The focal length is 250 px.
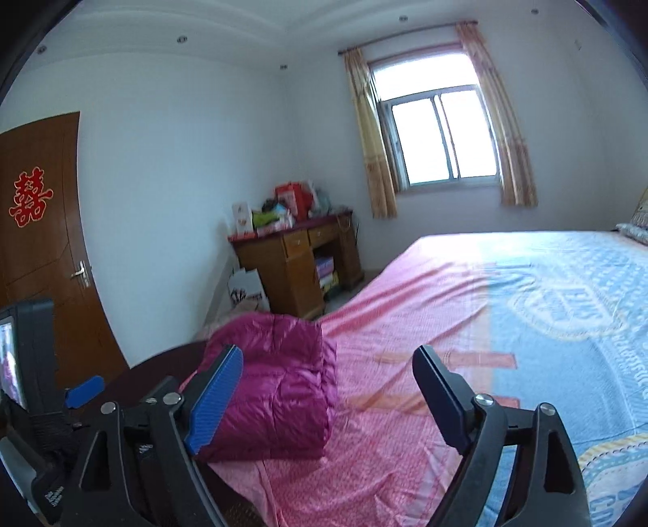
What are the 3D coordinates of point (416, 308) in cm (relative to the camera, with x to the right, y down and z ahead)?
(23.4, 6.7, 60.0)

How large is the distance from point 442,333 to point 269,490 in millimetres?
434

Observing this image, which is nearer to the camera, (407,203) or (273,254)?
(273,254)

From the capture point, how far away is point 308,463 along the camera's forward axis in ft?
0.85

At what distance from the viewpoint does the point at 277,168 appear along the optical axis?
93.98 inches

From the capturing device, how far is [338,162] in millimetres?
2403

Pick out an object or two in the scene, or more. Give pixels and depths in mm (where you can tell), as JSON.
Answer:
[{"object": "bed", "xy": [506, 324], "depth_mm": 435}, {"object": "wooden desk", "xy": [300, 264], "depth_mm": 1841}, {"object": "window", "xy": [442, 138]}]

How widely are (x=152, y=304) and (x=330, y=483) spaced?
1662mm

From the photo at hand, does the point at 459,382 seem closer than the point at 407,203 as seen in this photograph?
Yes

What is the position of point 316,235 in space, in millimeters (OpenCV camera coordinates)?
(-69, -371, 2001)

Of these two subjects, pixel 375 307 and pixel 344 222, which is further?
pixel 344 222

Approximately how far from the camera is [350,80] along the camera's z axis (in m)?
1.92

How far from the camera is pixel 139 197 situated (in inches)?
50.51

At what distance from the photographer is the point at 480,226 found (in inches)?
73.49

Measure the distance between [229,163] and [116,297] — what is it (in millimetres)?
1443

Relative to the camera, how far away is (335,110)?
7.307 ft

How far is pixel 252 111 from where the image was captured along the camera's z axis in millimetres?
2058

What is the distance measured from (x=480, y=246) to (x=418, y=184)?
137.1 centimetres
